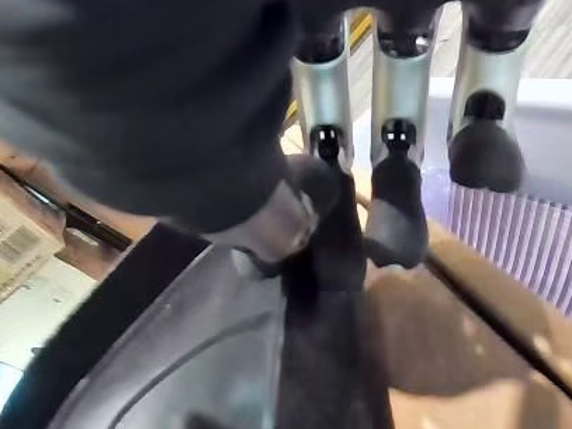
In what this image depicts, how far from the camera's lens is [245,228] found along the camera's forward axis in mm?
91

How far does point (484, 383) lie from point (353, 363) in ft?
0.105

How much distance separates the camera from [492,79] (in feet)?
0.353

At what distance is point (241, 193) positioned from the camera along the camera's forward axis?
0.262 ft

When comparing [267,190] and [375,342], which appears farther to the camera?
[375,342]

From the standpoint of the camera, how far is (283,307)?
0.118 m

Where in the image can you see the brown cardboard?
[519,418]

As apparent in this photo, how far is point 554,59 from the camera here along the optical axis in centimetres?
90.6

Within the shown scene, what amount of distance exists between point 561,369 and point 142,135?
93 millimetres

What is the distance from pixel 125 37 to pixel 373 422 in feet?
0.334

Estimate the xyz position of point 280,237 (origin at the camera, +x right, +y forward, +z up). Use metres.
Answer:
(-0.001, 0.102, -0.005)

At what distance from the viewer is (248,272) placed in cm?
13.0

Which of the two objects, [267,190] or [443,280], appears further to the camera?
[443,280]

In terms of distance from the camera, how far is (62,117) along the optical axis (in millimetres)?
64

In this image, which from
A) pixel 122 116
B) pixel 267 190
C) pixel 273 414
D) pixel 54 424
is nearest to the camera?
pixel 122 116

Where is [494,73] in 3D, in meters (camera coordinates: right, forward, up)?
(0.053, 0.107, 0.036)

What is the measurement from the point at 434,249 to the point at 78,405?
0.120 m

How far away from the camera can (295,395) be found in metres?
0.111
